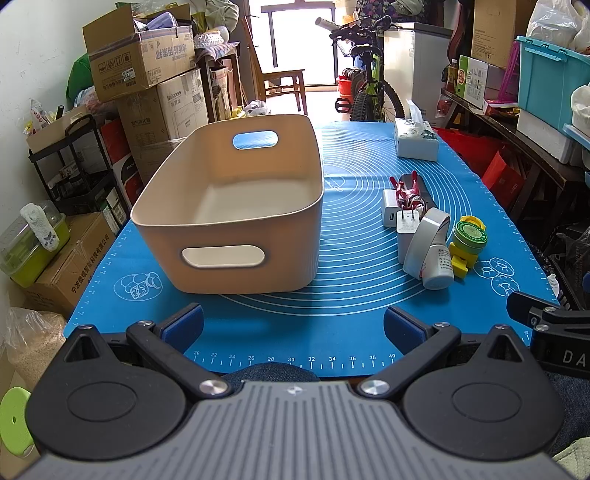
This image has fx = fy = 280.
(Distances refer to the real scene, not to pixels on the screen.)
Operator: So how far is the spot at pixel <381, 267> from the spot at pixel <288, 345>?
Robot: 5.8 inches
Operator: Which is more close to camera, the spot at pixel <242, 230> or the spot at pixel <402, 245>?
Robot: the spot at pixel <242, 230>
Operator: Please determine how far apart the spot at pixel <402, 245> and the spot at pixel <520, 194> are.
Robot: 29.6 inches
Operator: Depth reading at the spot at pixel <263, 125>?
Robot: 17.7 inches
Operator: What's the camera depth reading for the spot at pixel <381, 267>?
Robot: 12.8 inches
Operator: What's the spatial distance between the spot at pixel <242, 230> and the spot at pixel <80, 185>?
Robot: 44.7 inches
